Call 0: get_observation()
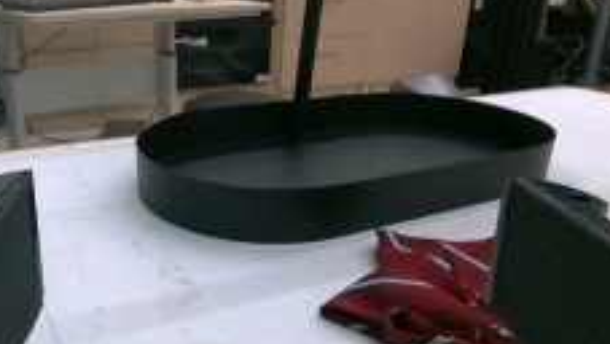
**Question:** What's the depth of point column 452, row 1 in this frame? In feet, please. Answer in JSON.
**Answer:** {"estimate_ft": 12.7}

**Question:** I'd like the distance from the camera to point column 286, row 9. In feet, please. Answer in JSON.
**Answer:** {"estimate_ft": 10.1}

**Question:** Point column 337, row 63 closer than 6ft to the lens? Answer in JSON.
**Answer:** {"estimate": false}

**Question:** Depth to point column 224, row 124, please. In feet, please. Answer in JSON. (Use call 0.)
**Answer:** {"estimate_ft": 1.4}

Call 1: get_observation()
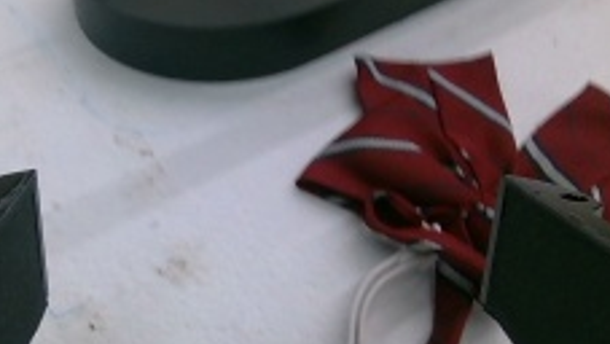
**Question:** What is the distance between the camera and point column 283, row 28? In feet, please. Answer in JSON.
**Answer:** {"estimate_ft": 0.8}

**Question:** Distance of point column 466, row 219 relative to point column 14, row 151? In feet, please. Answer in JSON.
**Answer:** {"estimate_ft": 0.6}

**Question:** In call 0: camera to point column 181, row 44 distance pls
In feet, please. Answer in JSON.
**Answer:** {"estimate_ft": 9.2}

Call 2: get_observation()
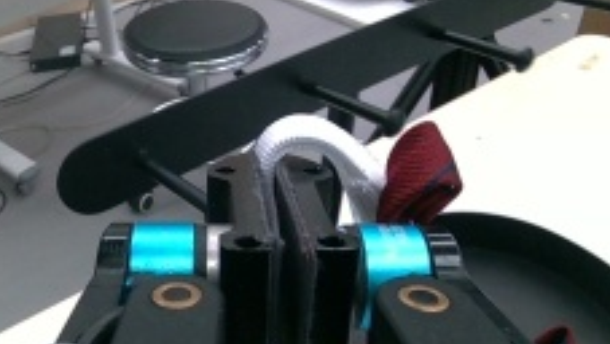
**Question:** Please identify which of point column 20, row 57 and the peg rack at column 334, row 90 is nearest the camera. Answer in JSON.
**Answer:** {"estimate": "peg rack at column 334, row 90"}

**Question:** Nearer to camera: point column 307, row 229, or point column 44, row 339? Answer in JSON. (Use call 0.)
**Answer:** {"estimate": "point column 44, row 339"}

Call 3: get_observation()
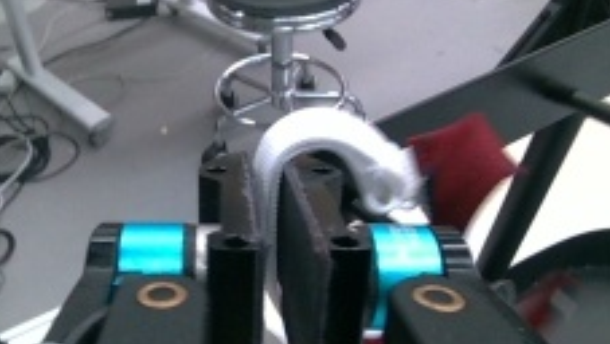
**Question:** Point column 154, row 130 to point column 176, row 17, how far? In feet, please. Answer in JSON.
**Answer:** {"estimate_ft": 2.3}

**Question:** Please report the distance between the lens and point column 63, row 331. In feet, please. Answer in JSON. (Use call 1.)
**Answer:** {"estimate_ft": 0.6}

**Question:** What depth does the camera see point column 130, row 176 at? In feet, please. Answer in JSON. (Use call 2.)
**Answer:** {"estimate_ft": 0.6}

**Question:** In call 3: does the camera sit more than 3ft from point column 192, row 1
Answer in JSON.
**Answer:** {"estimate": true}

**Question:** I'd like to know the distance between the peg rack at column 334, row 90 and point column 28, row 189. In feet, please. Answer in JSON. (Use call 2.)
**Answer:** {"estimate_ft": 4.9}

